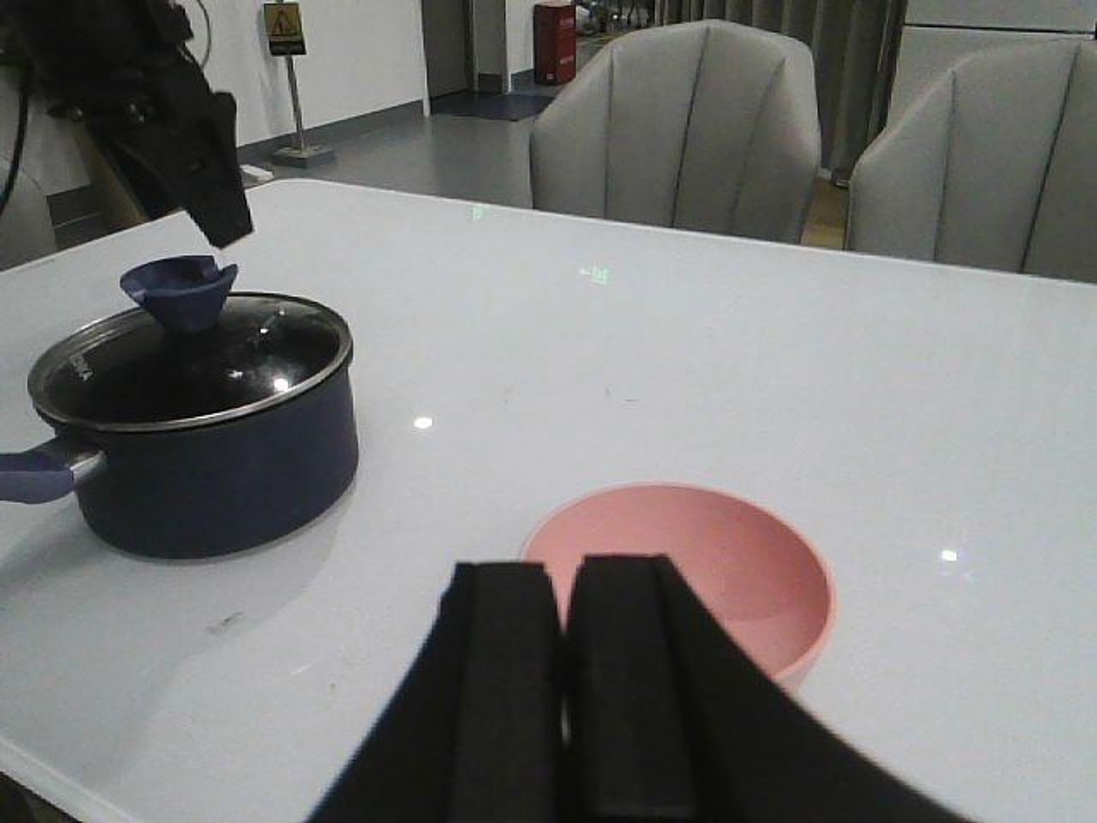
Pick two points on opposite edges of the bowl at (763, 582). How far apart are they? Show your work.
Real size ≈ 13.3 cm
Opposite edges: (542, 521), (833, 615)
Size in the image = √((833 − 542)² + (615 − 521)²) = 306 px
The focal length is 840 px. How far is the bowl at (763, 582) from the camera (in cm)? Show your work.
Depth = focal length × real size ÷ size in the image = 840 × 13.3 ÷ 306 = 36.5 cm
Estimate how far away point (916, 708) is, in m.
0.37
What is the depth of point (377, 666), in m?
0.40
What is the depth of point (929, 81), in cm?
118.9
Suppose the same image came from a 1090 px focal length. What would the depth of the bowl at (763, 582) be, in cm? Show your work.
Depth = focal length × real size ÷ size in the image = 1090 × 13.3 ÷ 306 = 47.4 cm
